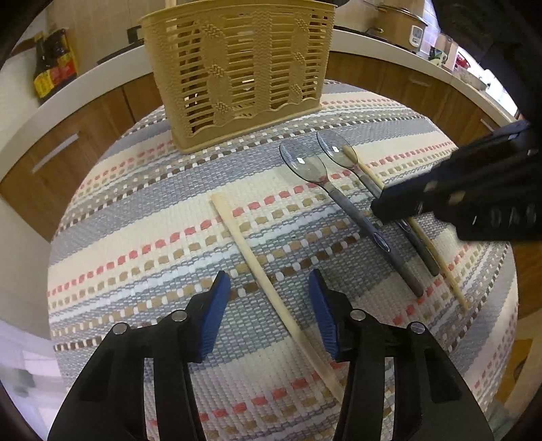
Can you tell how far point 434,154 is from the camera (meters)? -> about 0.208 m
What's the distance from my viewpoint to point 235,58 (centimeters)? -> about 13.3 cm
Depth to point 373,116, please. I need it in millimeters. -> about 239 mm
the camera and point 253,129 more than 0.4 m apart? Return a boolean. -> false
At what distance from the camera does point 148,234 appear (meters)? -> about 0.144 m
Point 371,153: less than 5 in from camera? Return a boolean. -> false
